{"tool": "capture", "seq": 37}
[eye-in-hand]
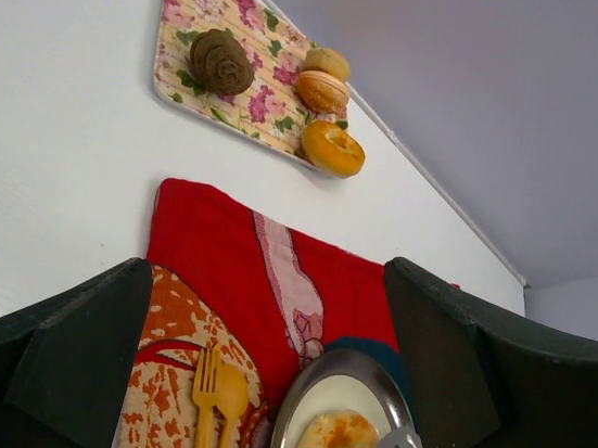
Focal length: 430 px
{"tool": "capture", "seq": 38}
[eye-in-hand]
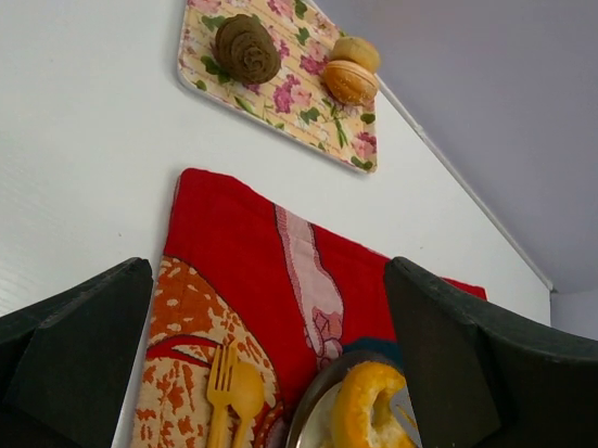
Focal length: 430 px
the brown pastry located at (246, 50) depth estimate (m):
0.403
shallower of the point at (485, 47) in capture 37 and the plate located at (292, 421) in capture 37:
plate located at (292, 421) in capture 37
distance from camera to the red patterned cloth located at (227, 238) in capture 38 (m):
0.382
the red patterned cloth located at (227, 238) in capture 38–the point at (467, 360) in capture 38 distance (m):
0.310
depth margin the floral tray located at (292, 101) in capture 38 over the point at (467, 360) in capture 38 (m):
0.416
